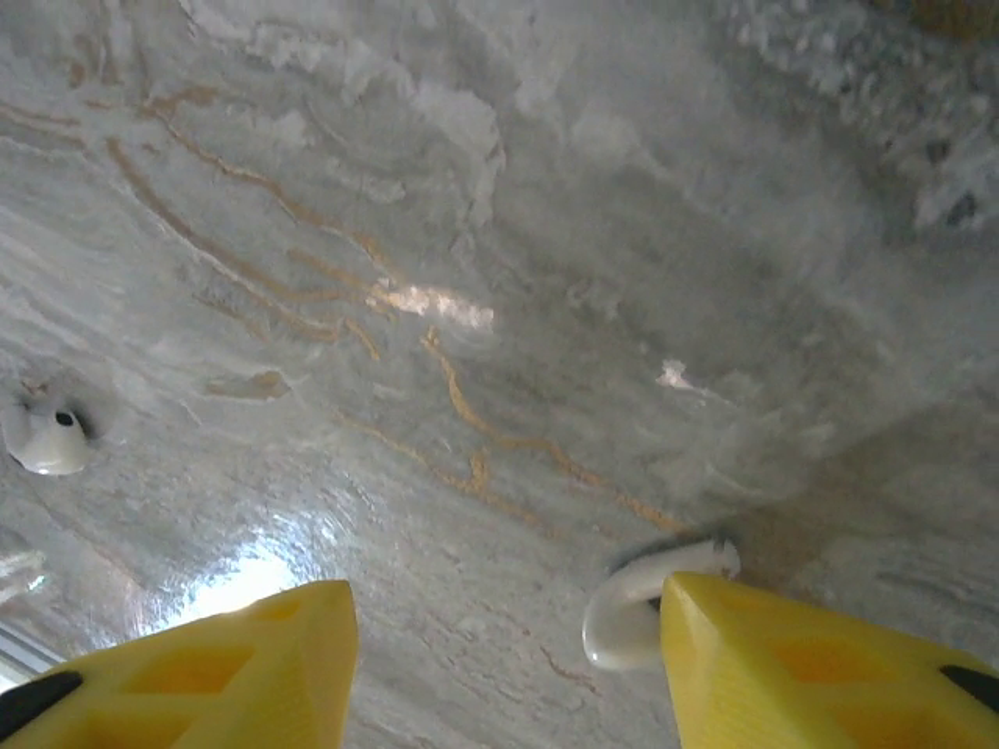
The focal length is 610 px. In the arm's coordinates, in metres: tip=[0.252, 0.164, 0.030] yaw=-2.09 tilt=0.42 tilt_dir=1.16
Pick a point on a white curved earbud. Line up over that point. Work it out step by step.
White curved earbud: at (42, 437)
Spot straight below the gripper: (550, 529)
Error right in the image ≈ -0.134 m
Error up in the image ≈ -0.011 m, ignoring height (the point only appears above the landing spot because of the viewpoint)
Image right, in the arm's axes = (cos(yaw), sin(yaw)) = (cos(-2.09), sin(-2.09)) = (-0.496, -0.868)
Image up, in the arm's axes = (-sin(yaw), cos(yaw)) = (0.868, -0.496)
Move = error right · image right + error up · image up = -0.134 · (-0.496, -0.868) + (-0.011) · (0.868, -0.496) = (0.057, 0.122) m
Target = tip + move = (0.252, 0.164) + (0.057, 0.122) = (0.309, 0.286) m
Length of the move = √(0.057² + 0.122²) = 0.135 m
Lined up to begin with (within 0.02 m)? 0.135 ≥ 0.02, so no
